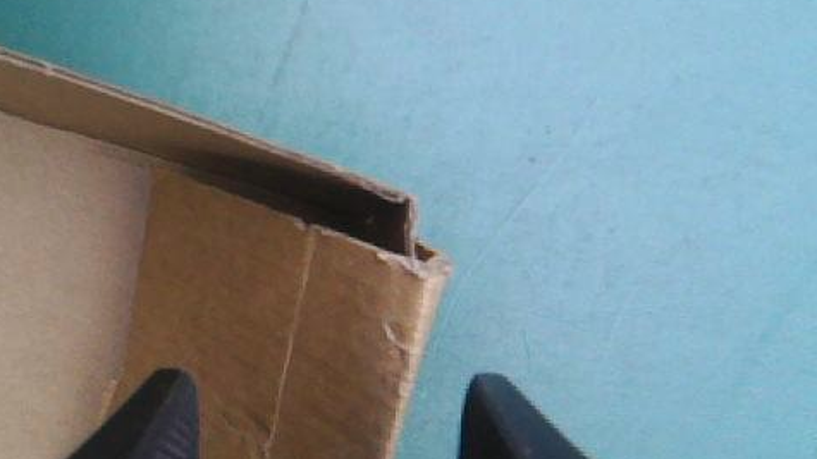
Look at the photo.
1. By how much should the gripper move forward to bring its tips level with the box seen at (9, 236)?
12 cm in the pointing direction.
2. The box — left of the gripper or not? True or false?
true
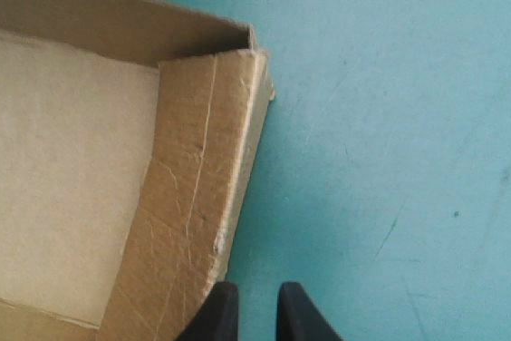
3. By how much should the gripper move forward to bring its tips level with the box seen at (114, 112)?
18 cm in the pointing direction.
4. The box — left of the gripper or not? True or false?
true
